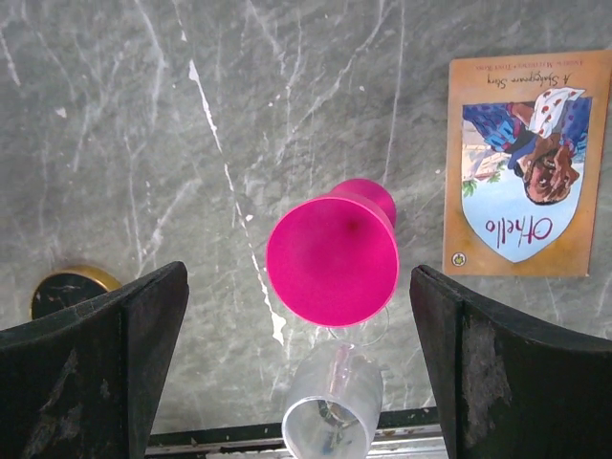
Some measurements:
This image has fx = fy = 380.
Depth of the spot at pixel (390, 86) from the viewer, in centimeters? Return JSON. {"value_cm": 35.5}
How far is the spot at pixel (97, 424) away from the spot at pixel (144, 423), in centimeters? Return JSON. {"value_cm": 2.9}
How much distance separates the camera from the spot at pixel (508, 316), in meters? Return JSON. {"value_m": 0.093}
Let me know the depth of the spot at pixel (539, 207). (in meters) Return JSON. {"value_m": 0.341}
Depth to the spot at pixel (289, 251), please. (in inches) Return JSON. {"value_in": 10.1}
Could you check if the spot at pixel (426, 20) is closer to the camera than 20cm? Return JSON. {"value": false}
